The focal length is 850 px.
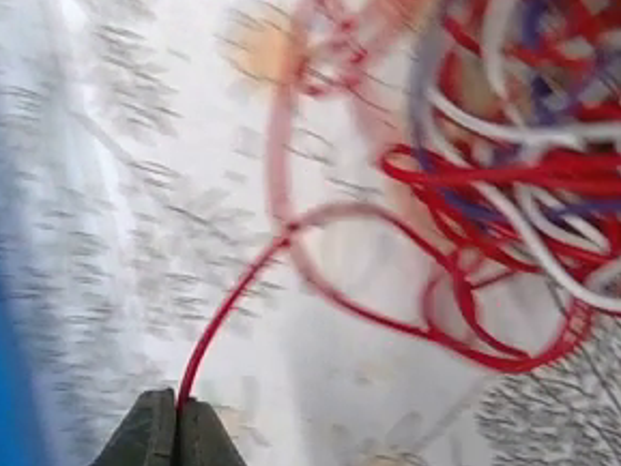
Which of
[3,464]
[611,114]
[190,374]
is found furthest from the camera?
[190,374]

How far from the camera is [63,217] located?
8.30 inches

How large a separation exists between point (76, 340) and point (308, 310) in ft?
0.206

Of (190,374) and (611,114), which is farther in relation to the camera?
(190,374)

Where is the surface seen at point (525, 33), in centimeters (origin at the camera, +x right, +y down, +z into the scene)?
(3.5, -3.3, 15.2)

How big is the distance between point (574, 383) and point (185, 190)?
0.098 m

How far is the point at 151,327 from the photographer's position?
0.687ft

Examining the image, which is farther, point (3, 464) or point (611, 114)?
point (3, 464)

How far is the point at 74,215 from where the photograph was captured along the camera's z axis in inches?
8.28

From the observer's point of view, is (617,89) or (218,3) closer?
(617,89)

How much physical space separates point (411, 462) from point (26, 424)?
0.323 ft

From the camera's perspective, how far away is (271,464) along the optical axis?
207 millimetres

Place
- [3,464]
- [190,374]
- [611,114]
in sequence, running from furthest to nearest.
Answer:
[190,374] > [3,464] > [611,114]

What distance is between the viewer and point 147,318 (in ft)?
0.687

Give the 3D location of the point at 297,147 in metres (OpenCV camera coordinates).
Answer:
(-0.003, -0.019, 0.196)

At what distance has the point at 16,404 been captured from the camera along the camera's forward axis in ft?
0.648

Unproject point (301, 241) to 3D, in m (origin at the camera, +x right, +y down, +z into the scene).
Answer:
(-0.002, 0.002, 0.199)

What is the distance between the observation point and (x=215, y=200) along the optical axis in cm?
20.2

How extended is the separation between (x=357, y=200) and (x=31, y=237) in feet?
0.280

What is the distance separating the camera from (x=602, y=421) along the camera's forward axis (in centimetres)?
18.9

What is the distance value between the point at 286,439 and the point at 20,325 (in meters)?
0.078

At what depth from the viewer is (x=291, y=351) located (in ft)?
0.665

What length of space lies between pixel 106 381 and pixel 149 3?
95 millimetres
